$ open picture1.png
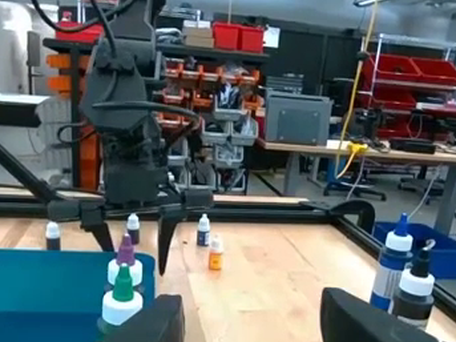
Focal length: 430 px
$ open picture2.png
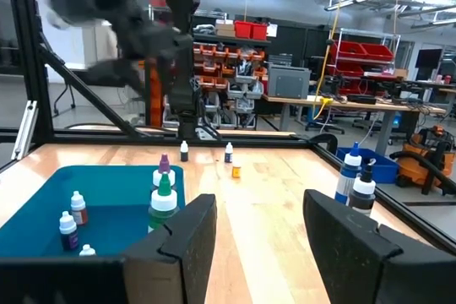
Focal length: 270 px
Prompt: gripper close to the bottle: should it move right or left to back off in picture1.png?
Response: left

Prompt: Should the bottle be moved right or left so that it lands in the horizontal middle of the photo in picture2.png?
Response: right

